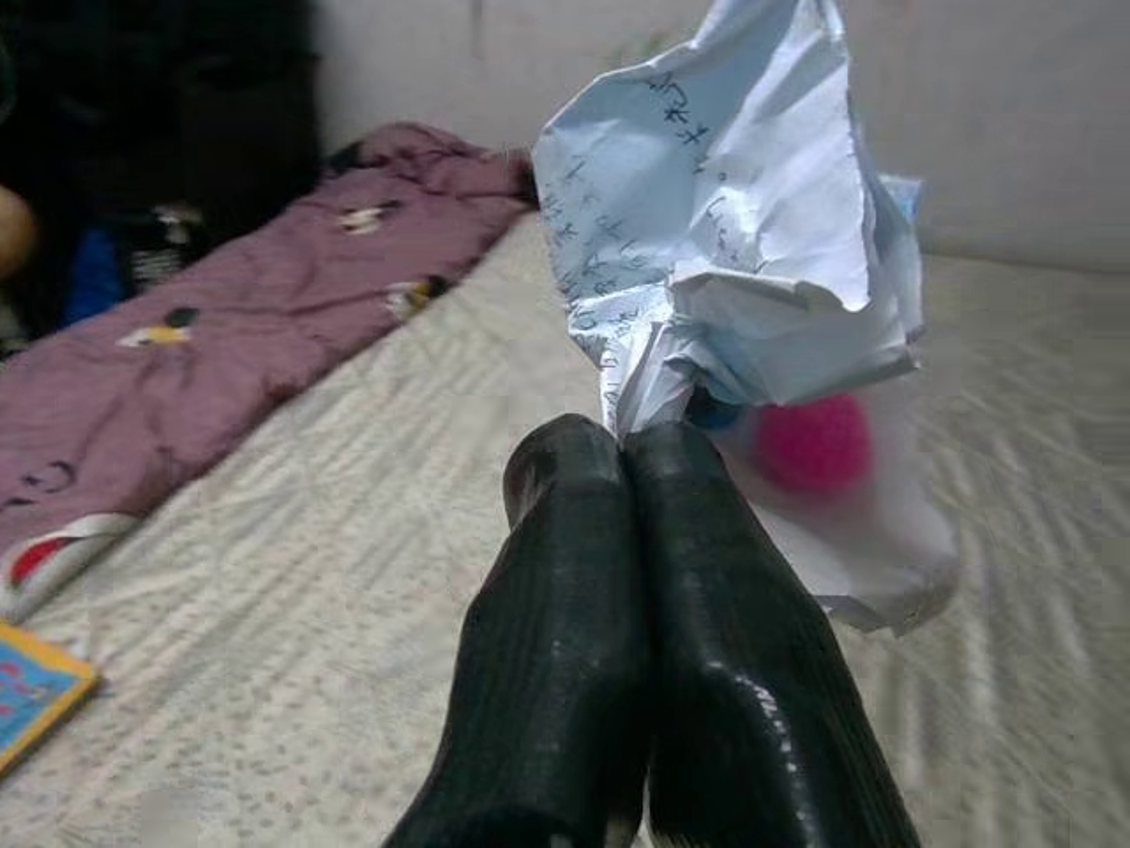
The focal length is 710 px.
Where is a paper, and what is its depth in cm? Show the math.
Pixel: (735, 248)
Edges: (552, 256), (874, 170)
Size in pixels = √((874 - 552)² + (256 - 170)²) = 333 px
Real size ≈ 5.9 cm
Distance from the camera = focal length · real size / size in pixels = 710 · 5.9 / 333 = 12.6 cm
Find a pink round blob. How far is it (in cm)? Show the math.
Pixel: (814, 446)
Edges: (756, 457), (870, 439)
Size in pixels = √((870 - 756)² + (457 - 439)²) = 115 px
Real size ≈ 1.9 cm
Distance from the camera = focal length · real size / size in pixels = 710 · 1.9 / 115 = 11.7 cm
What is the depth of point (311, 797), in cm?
45.7
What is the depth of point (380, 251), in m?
1.133
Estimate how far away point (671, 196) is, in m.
0.134
